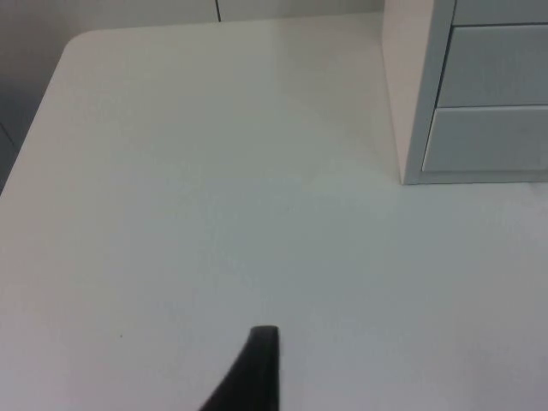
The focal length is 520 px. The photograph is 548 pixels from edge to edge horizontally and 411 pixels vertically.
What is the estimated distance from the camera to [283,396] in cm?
39.1

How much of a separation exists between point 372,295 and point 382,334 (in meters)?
0.036

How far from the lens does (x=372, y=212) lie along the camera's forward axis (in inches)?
19.72

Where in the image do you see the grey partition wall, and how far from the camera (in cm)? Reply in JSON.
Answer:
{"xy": [129, 13], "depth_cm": 72.5}

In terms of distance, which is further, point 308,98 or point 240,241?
point 308,98

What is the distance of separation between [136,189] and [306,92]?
232mm

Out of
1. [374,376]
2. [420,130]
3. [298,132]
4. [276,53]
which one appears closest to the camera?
[374,376]

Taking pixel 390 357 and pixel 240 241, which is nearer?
pixel 390 357

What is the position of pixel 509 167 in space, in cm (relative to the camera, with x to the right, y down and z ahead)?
(21.7, -4.5, 49.7)

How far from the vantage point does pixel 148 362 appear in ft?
1.360

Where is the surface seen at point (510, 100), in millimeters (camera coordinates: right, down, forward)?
(194, -95, 440)

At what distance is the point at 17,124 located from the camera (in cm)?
85.0

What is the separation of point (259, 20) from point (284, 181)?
1.031 feet

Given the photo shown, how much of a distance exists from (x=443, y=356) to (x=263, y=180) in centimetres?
24.1

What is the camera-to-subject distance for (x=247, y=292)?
450mm

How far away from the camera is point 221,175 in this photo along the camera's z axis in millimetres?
544

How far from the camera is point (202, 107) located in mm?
618

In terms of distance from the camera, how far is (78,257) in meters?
0.485
